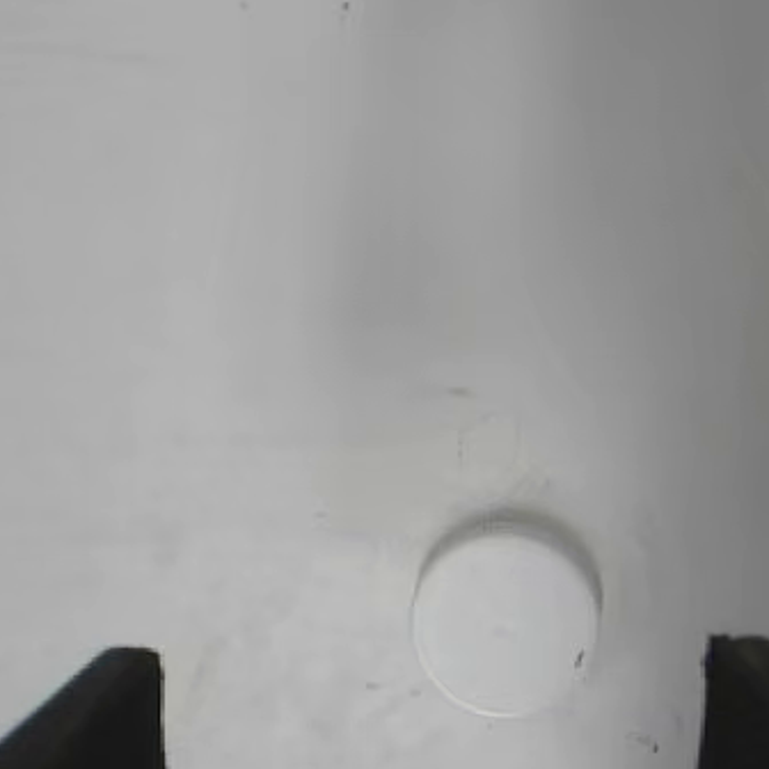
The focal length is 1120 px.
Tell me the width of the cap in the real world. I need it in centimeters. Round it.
4 cm
